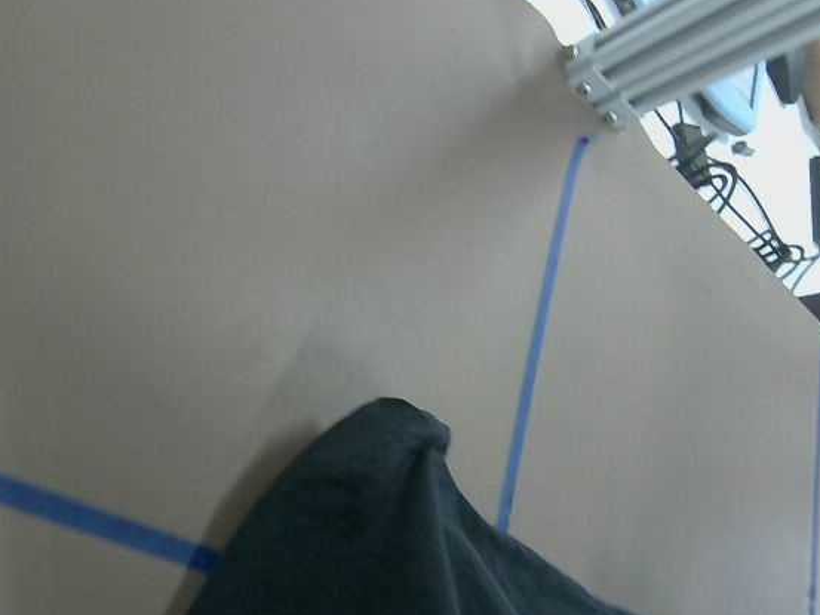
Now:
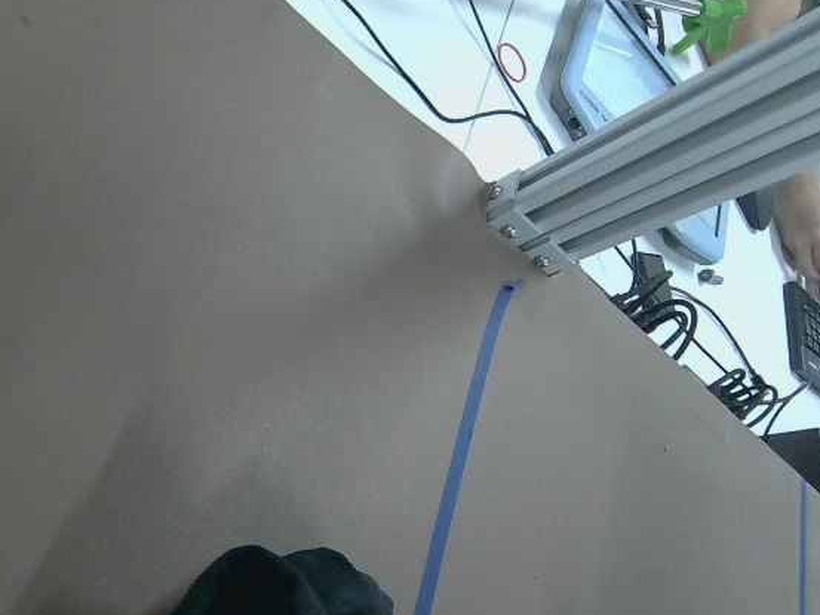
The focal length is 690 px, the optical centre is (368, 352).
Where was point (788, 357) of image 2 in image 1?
[811, 228]
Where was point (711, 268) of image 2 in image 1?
[743, 140]
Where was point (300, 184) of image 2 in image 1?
[415, 43]
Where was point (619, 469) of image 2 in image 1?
[671, 305]
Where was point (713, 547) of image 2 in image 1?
[746, 377]
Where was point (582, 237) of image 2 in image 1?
[647, 94]
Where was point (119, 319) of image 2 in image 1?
[292, 155]
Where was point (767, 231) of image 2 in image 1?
[796, 106]
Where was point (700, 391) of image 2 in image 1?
[739, 246]
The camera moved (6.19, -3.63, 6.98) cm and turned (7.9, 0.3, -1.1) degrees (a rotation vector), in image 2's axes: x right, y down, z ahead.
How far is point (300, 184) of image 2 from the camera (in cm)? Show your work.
Match in image 1: (415, 43)
Lens distortion: small
With the camera's turn undone = (415, 43) rotated by (-7.9, -0.3, 1.1) degrees = (414, 152)
Parallax in x = 414 - 300 = 114 px
Pixels from centre = 414 - 368 = 46 px
Depth = (focal length · move right - pixels from centre · move ahead) / parallax = (690 · 6.19 - 46 · 6.98) / 114 = (4271.1 - 321.08) / 114 = 3950.02 / 114 = 34.6 cm
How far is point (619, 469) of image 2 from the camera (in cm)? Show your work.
Match in image 1: (671, 305)
Lens distortion: small
With the camera's turn undone = (671, 305) rotated by (-7.9, -0.3, 1.1) degrees = (667, 406)
Parallax in y = 406 - 469 = -63 px
Pixels from centre = 406 - 352 = 54 px
Depth = (focal length · move down - pixels from centre · move ahead) / parallax = (690 · (-3.63) - 54 · 6.98) / (-63) = (-2504.7 - 376.92) / (-63) = -2881.62 / (-63) = 45.7 cm
